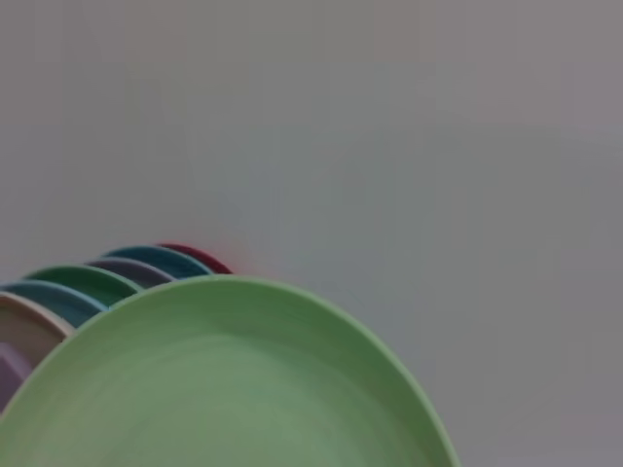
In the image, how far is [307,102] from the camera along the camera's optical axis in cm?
41.5

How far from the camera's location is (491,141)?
376mm

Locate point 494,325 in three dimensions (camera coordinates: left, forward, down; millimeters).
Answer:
(-119, 402, 61)

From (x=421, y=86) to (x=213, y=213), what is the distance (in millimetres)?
180

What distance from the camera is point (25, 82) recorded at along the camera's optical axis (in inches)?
18.88

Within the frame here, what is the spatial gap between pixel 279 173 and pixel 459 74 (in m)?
0.142

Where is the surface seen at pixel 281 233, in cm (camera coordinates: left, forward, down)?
(2.7, 43.5, -0.1)

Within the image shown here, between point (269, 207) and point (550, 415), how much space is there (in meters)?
0.241

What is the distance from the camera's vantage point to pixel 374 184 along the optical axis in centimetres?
40.8

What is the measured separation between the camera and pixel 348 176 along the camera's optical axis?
41.3 cm

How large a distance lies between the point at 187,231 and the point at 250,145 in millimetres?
86

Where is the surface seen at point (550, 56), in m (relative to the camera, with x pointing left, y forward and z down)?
(-0.137, 0.351, -0.105)

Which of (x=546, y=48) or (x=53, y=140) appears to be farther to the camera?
(x=53, y=140)

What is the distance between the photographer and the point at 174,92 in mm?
451

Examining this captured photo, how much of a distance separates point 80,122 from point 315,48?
0.203m

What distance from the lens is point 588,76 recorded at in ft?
1.139

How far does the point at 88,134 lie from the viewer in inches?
18.59

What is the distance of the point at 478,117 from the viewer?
14.75 inches

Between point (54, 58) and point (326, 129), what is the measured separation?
23.0 cm
